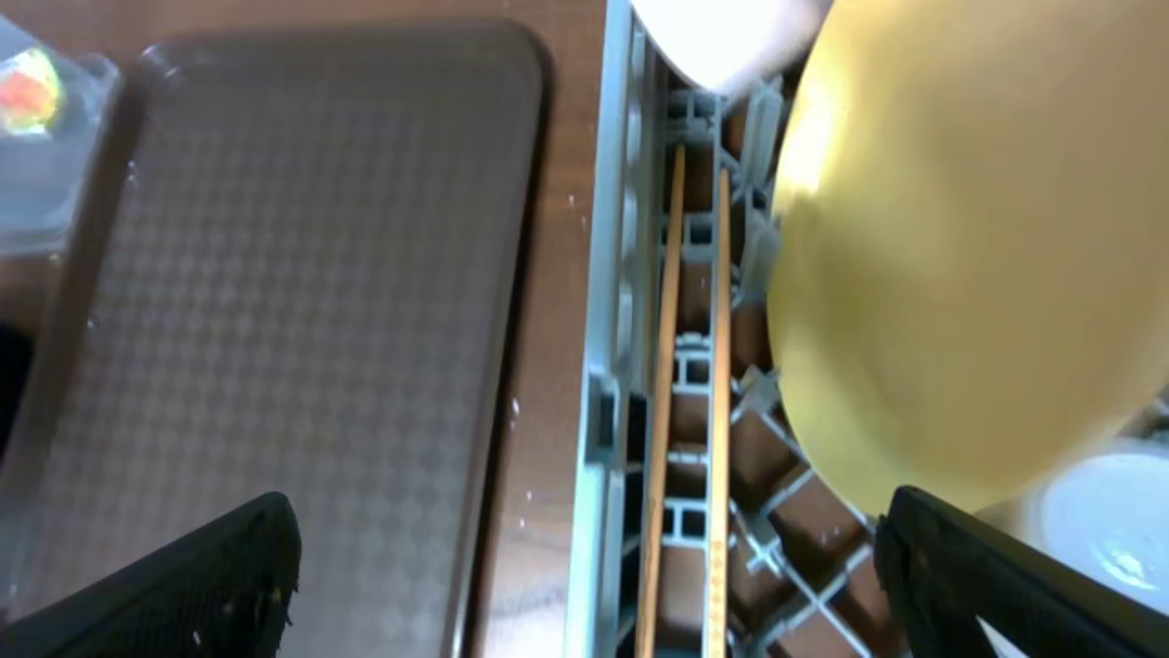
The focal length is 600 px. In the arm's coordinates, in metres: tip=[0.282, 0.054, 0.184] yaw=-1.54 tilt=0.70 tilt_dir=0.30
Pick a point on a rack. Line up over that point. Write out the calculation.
Rack: pixel (603, 366)
Where the gripper would land: (668, 499)
Error right in the image ≈ -0.014 m
Error up in the image ≈ 0.045 m
Image right, in the arm's axes = (cos(yaw), sin(yaw)) = (cos(-1.54), sin(-1.54)) = (0.031, -1.000)
Image up, in the arm's axes = (-sin(yaw), cos(yaw)) = (1.000, 0.031)
Move = error right · image right + error up · image up = -0.014 · (0.031, -1.000) + 0.045 · (1.000, 0.031) = (0.045, 0.015) m
Goal = tip + move = (0.282, 0.054) + (0.045, 0.015) = (0.327, 0.069) m
Distance to move = √(0.045² + 0.015²) = 0.047 m
Lined up before moving (within 0.02 m)? 0.047 ≥ 0.02, so no
